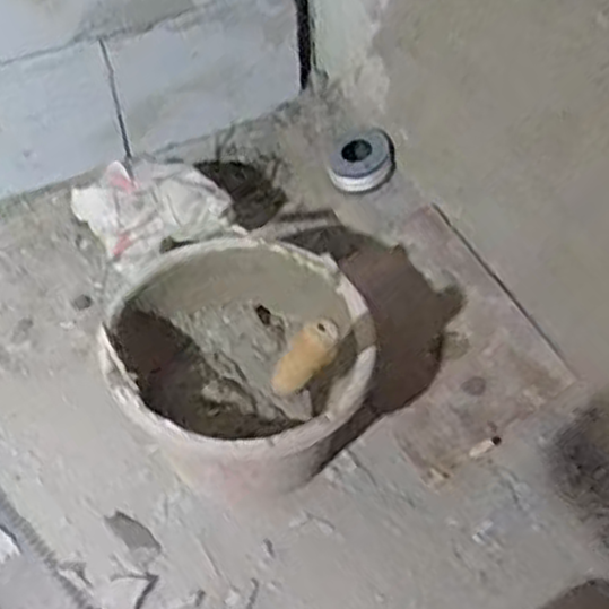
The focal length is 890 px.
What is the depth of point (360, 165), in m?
1.198
